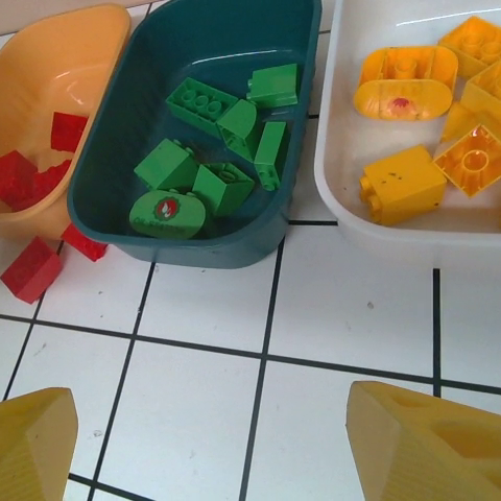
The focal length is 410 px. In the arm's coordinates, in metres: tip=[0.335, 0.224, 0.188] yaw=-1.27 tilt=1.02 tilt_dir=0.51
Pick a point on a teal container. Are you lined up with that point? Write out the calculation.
Teal container: pixel (213, 42)
Where the gripper would land if it went straight down: (310, 457)
Gap right in the picture ≈ -0.032 m
Gap up in the picture ≈ 0.348 m
Picture right, in the arm's axes = (cos(yaw), sin(yaw)) = (cos(-1.27), sin(-1.27)) = (0.296, -0.955)
Picture up, in the arm's axes = (-sin(yaw), cos(yaw)) = (0.955, 0.296)
Move = gap right * picture right + gap up * picture up = -0.032 * (0.296, -0.955) + 0.348 * (0.955, 0.296) = (0.323, 0.134) m
New position = tip + move = (0.335, 0.224) + (0.323, 0.134) = (0.658, 0.358) m
Distance to move = sqrt(0.323^2 + 0.134^2) = 0.350 m
Lined up (within 0.02 m)? 0.350 >= 0.02, so no
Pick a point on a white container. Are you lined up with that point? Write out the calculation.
White container: pixel (458, 237)
Where the gripper would land if it went straight down: (310, 457)
Gap right in the picture ≈ 0.092 m
Gap up in the picture ≈ 0.088 m
Picture right, in the arm's axes = (cos(yaw), sin(yaw)) = (cos(-1.27), sin(-1.27)) = (0.296, -0.955)
Picture up, in the arm's axes = (-sin(yaw), cos(yaw)) = (0.955, 0.296)
Move = gap right * picture right + gap up * picture up = 0.092 * (0.296, -0.955) + 0.088 * (0.955, 0.296) = (0.111, -0.062) m
New position = tip + move = (0.335, 0.224) + (0.111, -0.062) = (0.446, 0.162) m
Distance to move = sqrt(0.111^2 + (-0.062)^2) = 0.127 m
Lined up (within 0.02 m)? 0.127 >= 0.02, so no
